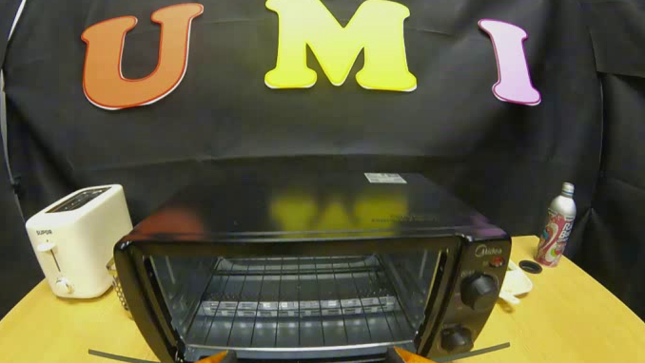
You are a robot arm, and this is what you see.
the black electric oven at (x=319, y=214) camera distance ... 26 centimeters
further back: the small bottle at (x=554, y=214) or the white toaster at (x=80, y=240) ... the small bottle
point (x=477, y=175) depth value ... 75 centimeters
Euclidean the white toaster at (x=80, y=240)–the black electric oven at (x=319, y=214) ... 38 centimeters
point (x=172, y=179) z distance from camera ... 65 centimeters
